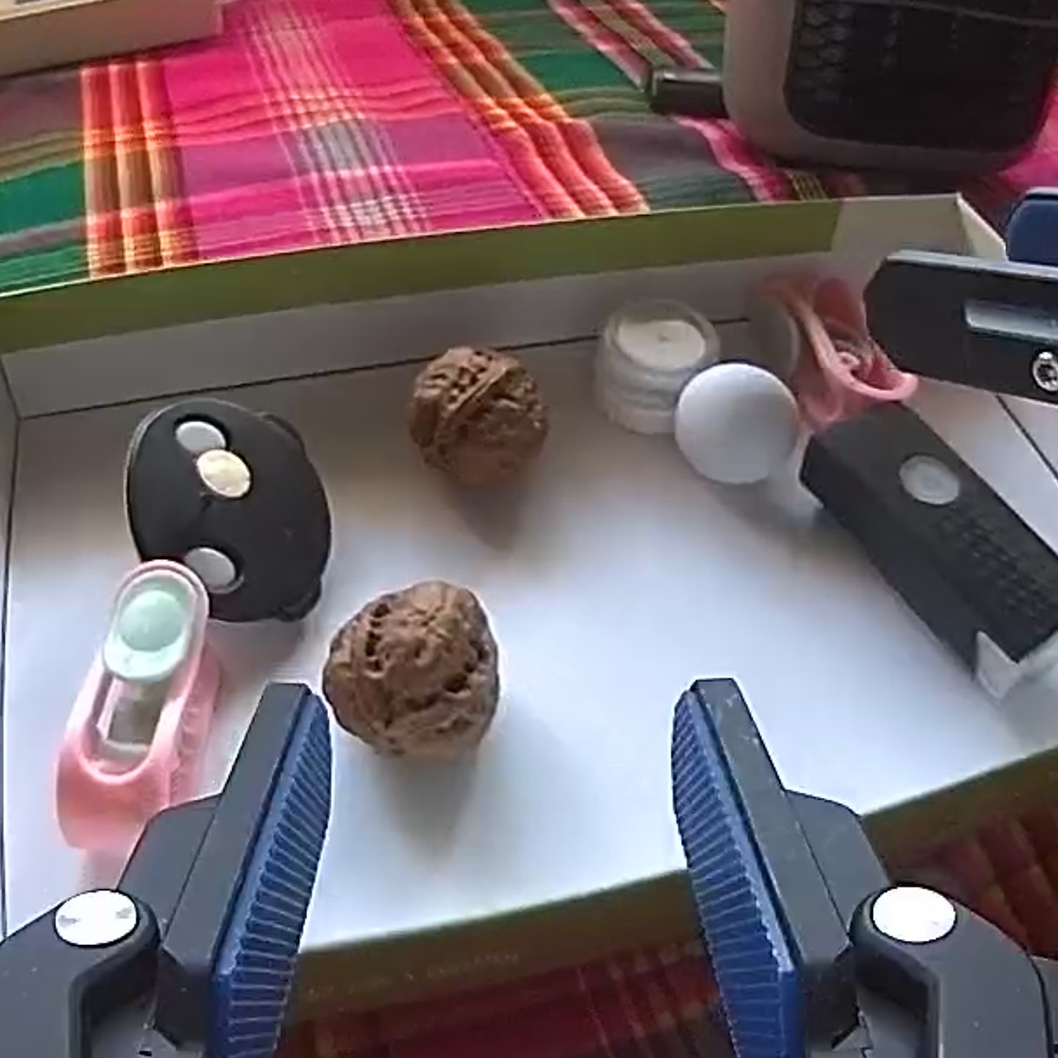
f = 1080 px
Query: If this image were shown on a transparent display and viewed from its front, is the pink clip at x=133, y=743 to the left or right of the walnut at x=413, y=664?
a: left
b: right
Result: a
Query: A person facing toward the camera: which side of the pink clip is the walnut on for them, left or right?
a: left
b: right
Result: a
